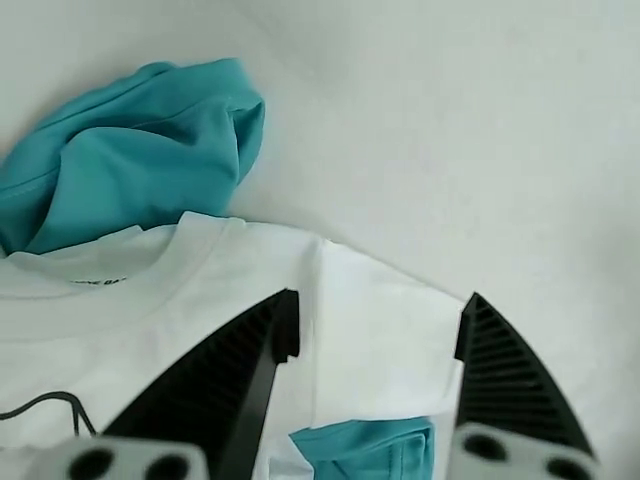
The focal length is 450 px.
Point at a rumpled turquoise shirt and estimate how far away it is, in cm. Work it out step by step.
Location: (131, 151)
Opposite edges: (112, 83), (143, 228)
Size in pixels = √((143 - 112)² + (228 - 83)²) = 148 px
Physical size ≈ 6.7 cm
Depth = focal length × physical size / size in pixels = 450 × 6.7 / 148 = 20.4 cm
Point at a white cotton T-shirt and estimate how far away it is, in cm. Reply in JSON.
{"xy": [150, 299], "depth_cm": 19.3}
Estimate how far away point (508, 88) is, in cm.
23.1
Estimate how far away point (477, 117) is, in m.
0.232
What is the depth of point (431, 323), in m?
0.240
